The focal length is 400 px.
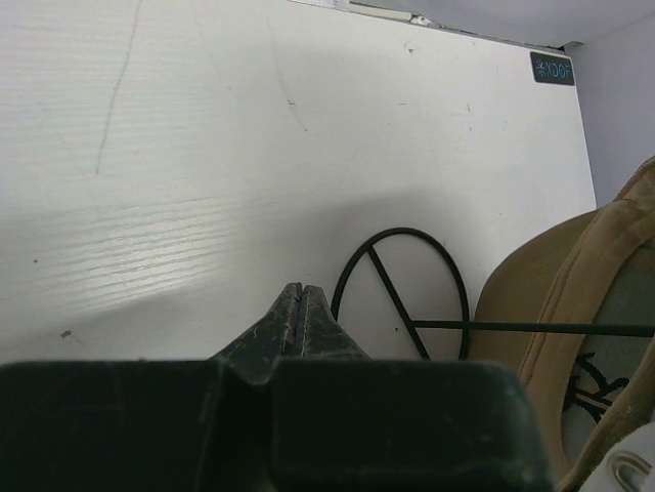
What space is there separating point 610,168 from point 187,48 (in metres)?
0.573

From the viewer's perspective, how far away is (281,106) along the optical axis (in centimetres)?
24.5

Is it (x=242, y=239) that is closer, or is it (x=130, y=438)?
(x=130, y=438)

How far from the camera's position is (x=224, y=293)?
215 millimetres

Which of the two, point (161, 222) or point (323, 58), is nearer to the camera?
point (161, 222)

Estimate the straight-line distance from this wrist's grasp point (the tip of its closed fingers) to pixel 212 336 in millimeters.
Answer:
84

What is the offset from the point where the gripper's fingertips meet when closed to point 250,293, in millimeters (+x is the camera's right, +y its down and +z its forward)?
(-33, 8, 74)

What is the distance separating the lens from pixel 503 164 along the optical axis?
1.272 feet

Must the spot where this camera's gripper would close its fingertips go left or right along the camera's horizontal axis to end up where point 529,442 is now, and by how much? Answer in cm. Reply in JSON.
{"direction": "right", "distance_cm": 2.1}

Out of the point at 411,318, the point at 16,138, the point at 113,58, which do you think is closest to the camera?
the point at 16,138

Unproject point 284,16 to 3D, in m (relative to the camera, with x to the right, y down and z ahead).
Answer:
(-0.023, -0.147, 0.252)

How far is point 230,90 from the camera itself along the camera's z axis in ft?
0.742

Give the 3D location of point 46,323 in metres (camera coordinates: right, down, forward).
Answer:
(-0.115, 0.031, 0.168)

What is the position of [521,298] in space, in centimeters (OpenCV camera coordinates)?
(13.9, 3.4, 27.5)

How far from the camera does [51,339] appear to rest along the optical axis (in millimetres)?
169

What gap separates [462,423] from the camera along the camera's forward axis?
31 mm

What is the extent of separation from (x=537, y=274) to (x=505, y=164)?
0.163 meters

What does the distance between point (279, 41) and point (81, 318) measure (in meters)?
0.193

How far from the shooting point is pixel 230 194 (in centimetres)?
22.1

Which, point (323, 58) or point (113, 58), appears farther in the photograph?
point (323, 58)

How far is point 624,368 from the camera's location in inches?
8.95

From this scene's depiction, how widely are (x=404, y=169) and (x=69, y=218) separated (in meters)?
0.223

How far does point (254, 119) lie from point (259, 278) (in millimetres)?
92

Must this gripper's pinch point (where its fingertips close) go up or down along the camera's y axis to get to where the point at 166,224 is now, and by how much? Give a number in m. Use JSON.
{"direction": "up", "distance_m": 0.029}

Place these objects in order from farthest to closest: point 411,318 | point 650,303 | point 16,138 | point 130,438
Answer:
point 411,318 > point 650,303 > point 16,138 > point 130,438

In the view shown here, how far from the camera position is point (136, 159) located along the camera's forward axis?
19.4 cm

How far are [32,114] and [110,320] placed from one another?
95 mm
